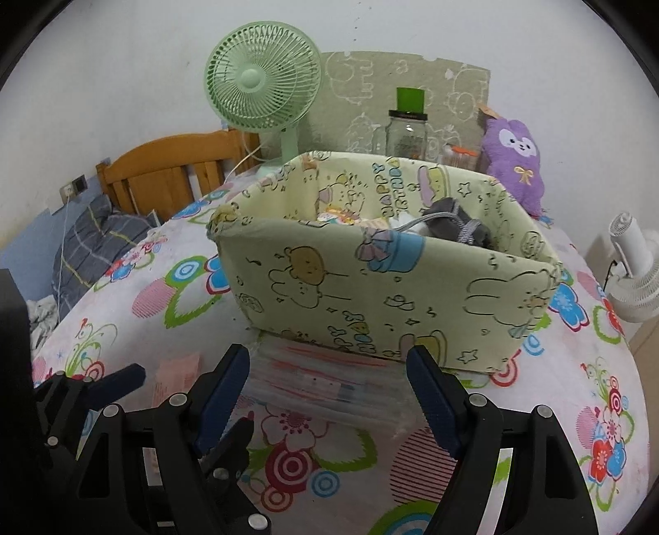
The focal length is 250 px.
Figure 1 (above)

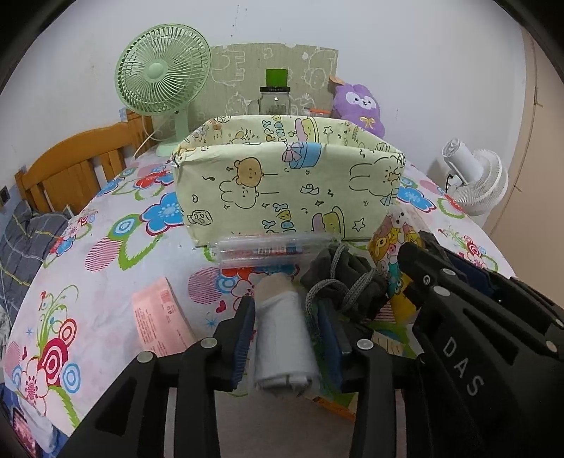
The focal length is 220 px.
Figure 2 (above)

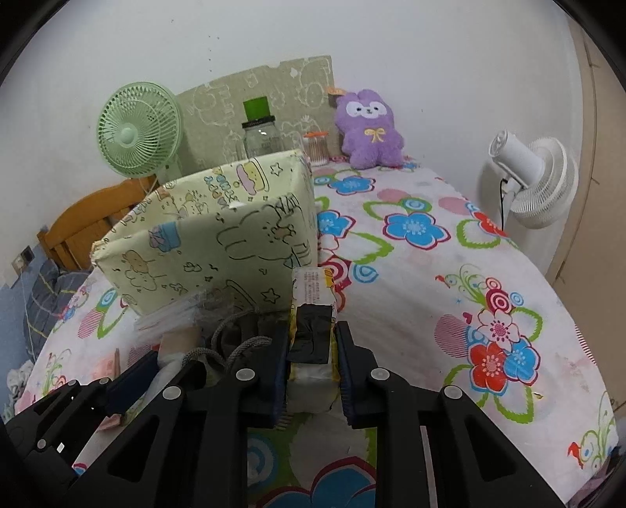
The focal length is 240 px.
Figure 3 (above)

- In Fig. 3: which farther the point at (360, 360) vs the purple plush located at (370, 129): the purple plush located at (370, 129)
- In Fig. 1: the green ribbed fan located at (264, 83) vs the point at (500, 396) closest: the point at (500, 396)
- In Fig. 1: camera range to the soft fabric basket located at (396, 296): 12.3cm
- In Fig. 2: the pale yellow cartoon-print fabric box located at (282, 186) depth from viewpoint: 16.2cm
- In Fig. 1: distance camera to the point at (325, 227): 11.0cm
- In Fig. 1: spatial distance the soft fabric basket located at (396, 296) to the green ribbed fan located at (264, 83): 38.6cm
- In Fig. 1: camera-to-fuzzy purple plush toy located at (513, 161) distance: 33.9cm
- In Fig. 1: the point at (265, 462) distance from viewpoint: 11.7cm
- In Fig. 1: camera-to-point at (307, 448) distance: 12.4cm
